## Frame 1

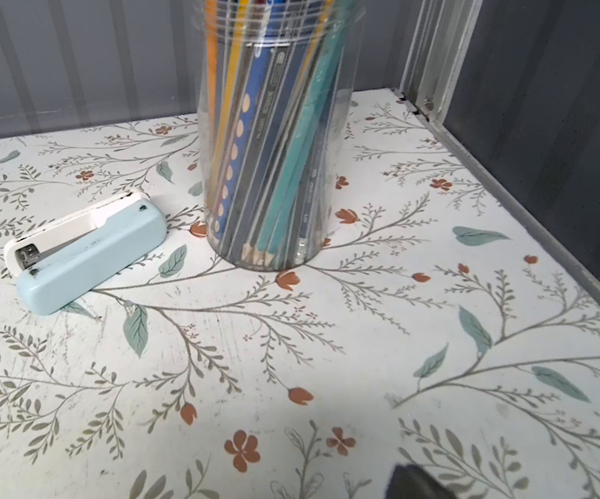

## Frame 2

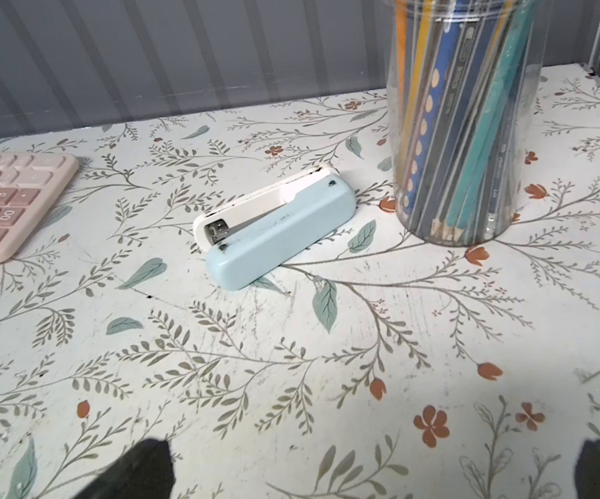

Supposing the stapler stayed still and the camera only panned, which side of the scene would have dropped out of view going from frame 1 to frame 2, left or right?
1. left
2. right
2
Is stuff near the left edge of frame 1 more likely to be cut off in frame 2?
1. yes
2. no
2
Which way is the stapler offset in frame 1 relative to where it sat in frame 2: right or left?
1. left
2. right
1
